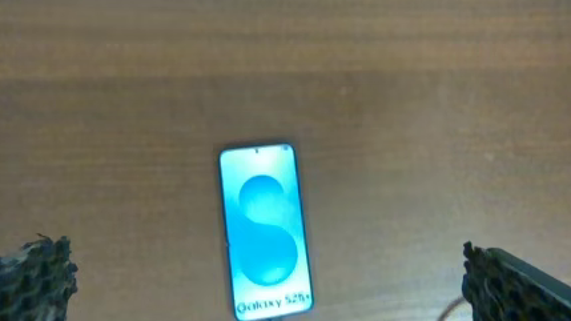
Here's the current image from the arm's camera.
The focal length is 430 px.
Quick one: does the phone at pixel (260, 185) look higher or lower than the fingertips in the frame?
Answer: higher
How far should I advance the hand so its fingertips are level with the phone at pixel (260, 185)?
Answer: 26.9 cm
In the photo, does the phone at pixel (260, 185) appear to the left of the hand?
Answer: yep
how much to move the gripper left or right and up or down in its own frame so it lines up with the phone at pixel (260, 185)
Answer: 1.7 cm left and 17.0 cm down
